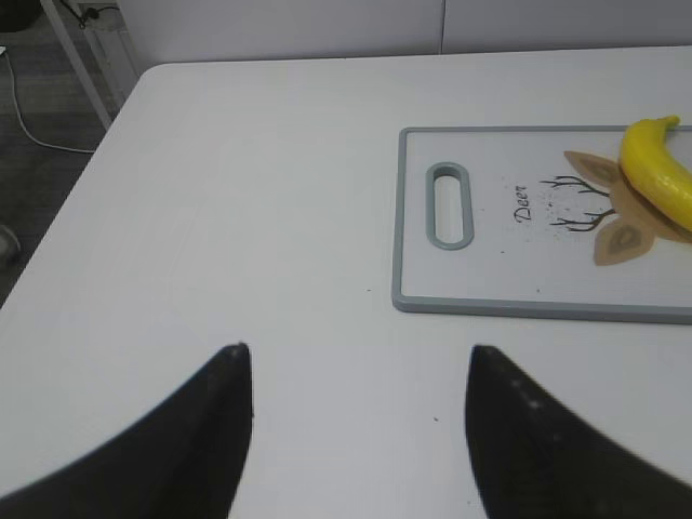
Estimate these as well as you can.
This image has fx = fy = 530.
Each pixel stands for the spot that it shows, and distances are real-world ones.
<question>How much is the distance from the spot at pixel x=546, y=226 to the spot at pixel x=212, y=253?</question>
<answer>11.4 in.</answer>
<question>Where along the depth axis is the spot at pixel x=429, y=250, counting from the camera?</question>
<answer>17.6 in.</answer>
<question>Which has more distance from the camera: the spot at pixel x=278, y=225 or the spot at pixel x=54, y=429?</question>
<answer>The spot at pixel x=278, y=225.</answer>
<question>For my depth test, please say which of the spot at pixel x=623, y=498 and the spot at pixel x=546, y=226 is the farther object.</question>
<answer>The spot at pixel x=546, y=226.</answer>
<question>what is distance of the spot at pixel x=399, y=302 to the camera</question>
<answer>16.3 in.</answer>
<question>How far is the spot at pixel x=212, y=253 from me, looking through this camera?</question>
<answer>18.5 in.</answer>
